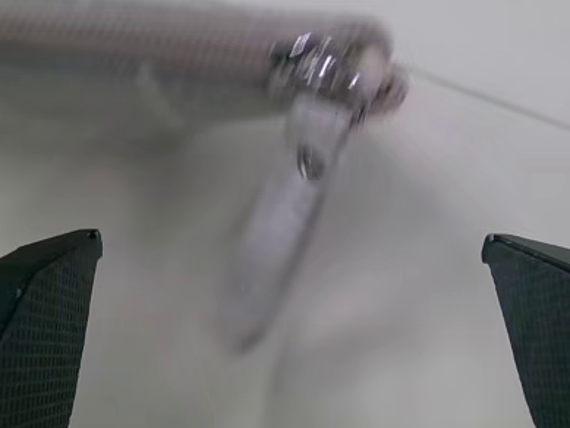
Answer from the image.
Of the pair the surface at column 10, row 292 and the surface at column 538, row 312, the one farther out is the surface at column 538, row 312.
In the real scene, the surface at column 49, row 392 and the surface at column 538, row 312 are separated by 70 mm, point to point.
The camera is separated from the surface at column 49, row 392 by 74 mm.
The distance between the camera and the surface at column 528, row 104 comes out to 250 mm.
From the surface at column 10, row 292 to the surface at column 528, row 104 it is 233 mm.
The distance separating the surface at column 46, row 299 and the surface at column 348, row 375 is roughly 110 mm.
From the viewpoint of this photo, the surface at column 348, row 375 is 166 mm away.
